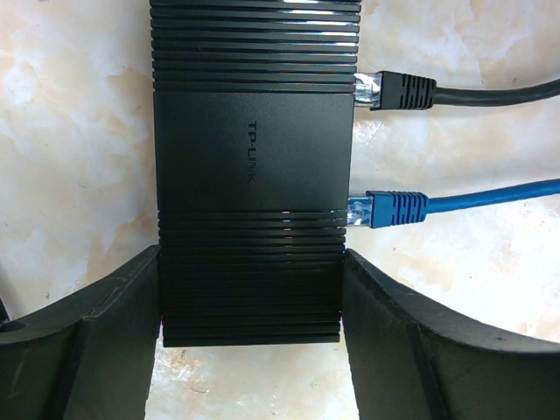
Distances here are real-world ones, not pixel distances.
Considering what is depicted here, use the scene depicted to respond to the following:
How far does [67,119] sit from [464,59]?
16.5 cm

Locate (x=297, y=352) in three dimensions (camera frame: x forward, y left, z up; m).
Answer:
(0.171, -0.007, -0.064)

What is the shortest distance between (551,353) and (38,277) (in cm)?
16.6

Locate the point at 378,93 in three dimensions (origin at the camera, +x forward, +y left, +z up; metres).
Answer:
(0.140, -0.035, 0.042)

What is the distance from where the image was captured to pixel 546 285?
18.8 centimetres

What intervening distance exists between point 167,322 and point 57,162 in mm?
77

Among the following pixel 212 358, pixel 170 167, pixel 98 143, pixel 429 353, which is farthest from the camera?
pixel 212 358

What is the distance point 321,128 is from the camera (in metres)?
0.13

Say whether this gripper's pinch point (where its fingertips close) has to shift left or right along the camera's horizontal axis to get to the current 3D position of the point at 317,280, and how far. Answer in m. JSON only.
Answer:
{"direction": "right", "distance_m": 0.025}

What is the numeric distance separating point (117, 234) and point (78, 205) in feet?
0.06

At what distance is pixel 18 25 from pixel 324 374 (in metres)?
0.19

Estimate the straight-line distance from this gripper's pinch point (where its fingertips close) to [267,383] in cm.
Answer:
6.4

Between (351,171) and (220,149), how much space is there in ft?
0.21

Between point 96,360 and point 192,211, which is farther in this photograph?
point 192,211

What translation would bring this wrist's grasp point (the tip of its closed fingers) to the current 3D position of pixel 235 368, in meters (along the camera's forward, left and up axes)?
(0.019, 0.008, -0.052)

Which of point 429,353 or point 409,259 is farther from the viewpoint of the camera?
point 409,259

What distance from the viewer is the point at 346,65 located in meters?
0.13

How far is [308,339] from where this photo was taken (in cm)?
14.2

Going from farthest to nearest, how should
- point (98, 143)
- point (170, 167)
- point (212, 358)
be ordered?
point (212, 358) > point (98, 143) > point (170, 167)

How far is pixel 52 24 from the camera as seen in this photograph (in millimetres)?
136

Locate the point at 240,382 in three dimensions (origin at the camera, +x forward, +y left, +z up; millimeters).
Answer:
(168, 18, -78)

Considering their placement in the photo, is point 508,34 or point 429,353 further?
point 508,34

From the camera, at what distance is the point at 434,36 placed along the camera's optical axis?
0.16m

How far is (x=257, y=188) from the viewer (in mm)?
129

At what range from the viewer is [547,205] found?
18.2cm

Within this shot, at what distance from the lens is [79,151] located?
143 millimetres

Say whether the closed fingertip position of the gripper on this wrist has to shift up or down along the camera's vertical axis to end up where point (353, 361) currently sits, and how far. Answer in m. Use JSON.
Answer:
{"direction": "down", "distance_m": 0.029}
